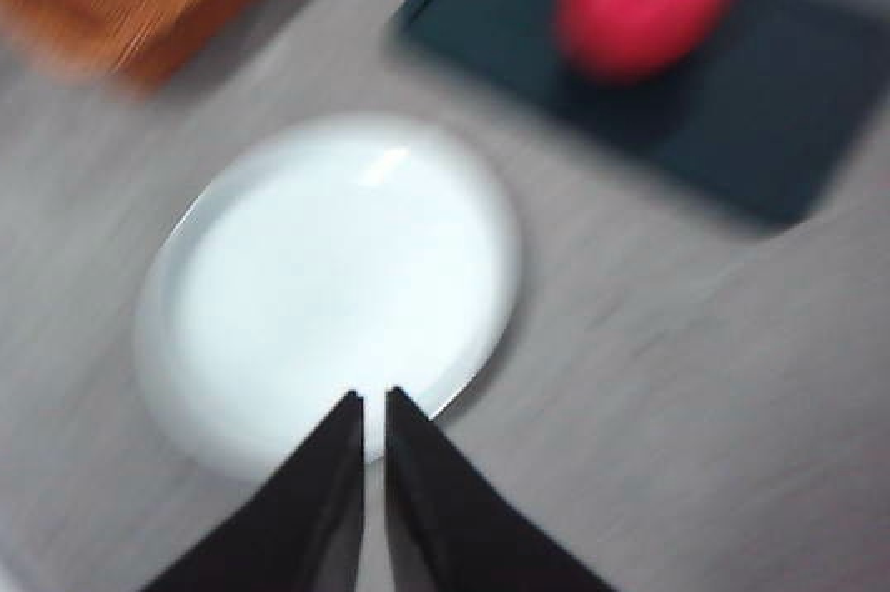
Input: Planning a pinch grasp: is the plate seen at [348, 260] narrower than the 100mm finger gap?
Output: no
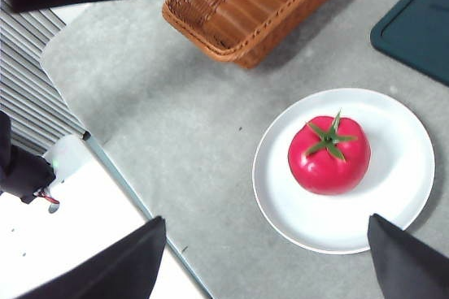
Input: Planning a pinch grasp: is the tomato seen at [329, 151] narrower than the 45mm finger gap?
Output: no
